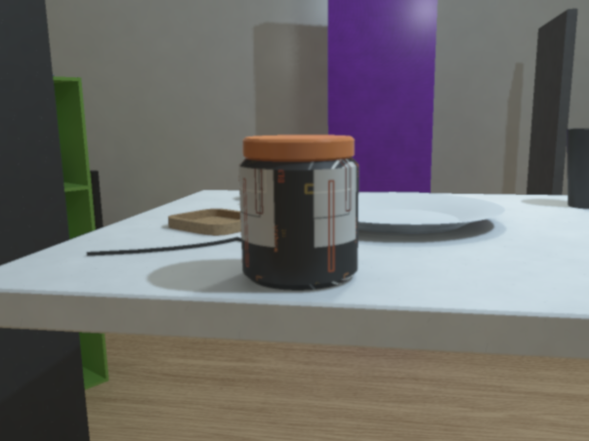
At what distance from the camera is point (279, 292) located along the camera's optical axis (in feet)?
1.303

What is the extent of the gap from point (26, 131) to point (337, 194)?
698 millimetres

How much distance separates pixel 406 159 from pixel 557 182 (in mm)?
647

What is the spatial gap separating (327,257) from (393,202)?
13.86 inches

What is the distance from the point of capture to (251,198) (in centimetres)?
39.7

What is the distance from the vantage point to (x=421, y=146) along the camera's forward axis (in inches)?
78.65

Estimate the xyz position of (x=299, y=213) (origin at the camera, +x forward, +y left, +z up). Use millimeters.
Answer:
(383, -3, 5)

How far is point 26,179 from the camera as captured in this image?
0.913 meters

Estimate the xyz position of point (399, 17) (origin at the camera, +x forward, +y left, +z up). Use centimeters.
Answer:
(193.5, -35.8, 69.0)

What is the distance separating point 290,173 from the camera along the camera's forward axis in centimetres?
37.9

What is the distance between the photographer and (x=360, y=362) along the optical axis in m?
1.950

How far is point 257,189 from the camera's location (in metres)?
0.391

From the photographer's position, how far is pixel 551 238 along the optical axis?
1.809ft

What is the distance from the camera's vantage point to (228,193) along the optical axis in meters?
0.902

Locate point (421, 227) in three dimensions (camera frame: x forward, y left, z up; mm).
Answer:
(564, -127, -7)
